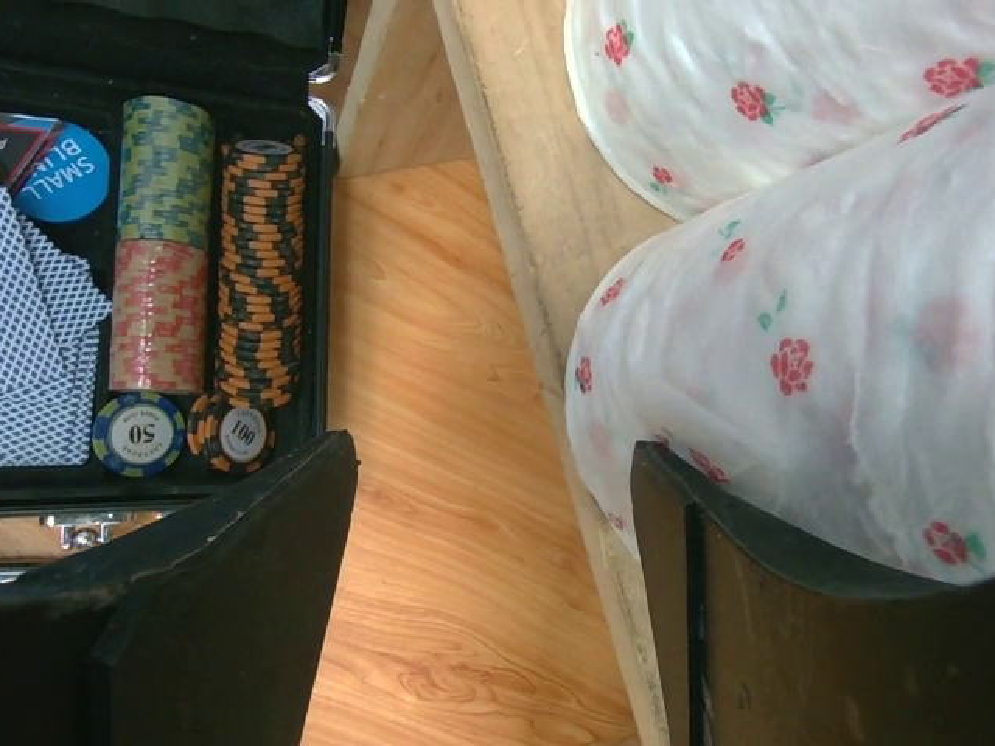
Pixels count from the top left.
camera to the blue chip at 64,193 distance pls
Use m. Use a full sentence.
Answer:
The estimated depth of the blue chip at 64,193 from the camera is 0.314m.
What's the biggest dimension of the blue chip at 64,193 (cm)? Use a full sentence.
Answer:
The true length of the blue chip at 64,193, not its pixel size, is 4.7cm.
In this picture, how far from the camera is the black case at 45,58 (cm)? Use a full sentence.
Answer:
The range from the camera to the black case at 45,58 is 30.2cm.
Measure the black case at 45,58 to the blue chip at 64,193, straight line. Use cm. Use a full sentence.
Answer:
Going straight from the black case at 45,58 to the blue chip at 64,193 covers 6.0cm.
